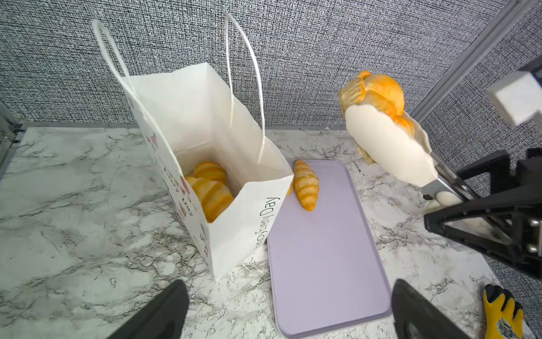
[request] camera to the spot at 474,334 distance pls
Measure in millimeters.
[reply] ~430 millimetres
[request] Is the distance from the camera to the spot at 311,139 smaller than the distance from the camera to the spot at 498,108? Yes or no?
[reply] No
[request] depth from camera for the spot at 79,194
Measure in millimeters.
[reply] ~451 millimetres
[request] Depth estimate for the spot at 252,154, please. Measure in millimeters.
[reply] ~306 millimetres
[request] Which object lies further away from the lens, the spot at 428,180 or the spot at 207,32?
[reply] The spot at 207,32
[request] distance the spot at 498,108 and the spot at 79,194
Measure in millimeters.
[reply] ~642 millimetres
